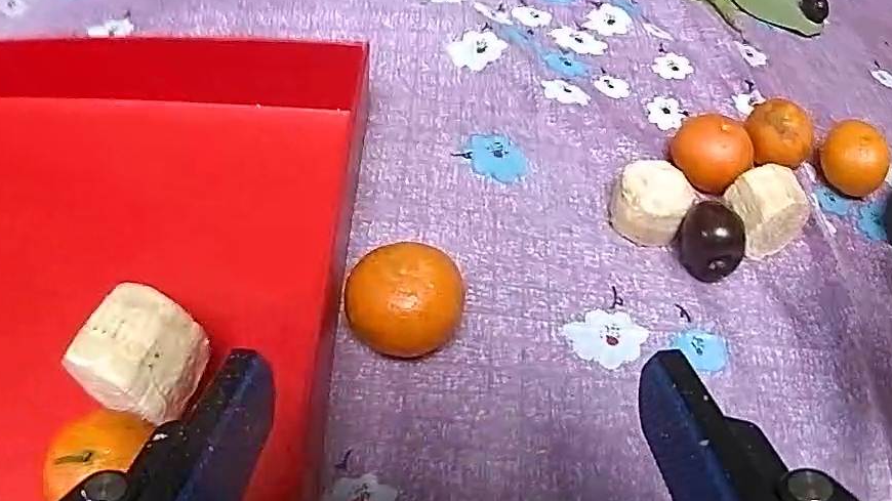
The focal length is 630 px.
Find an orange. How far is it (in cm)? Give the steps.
Location: (406, 290)
Endpoints: (345, 293), (463, 304)
Apparent size = sqrt((463 - 345)**2 + (304 - 293)**2) = 119 px
Actual size ~ 3.4 cm
Depth = focal length * actual size / apparent size = 630 * 3.4 / 119 = 18.0 cm
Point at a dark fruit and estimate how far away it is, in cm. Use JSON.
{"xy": [714, 235], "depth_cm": 20.2}
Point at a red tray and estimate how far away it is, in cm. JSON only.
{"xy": [195, 170], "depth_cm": 22.6}
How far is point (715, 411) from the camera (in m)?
0.090
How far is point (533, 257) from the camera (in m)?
0.216
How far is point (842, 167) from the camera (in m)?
0.245
